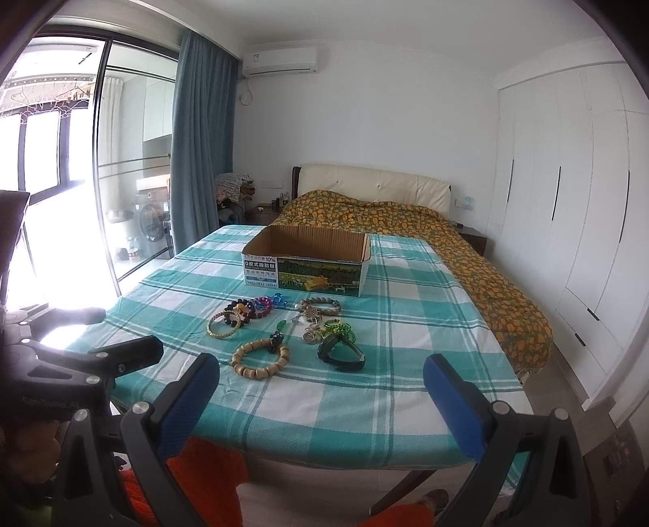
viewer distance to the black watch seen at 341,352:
39.0 cm
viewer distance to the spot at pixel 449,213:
265.9 cm
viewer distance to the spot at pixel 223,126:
239.4 cm
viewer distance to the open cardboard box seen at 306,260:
53.2 cm
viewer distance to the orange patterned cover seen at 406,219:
231.9 cm
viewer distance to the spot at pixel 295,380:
33.0 cm
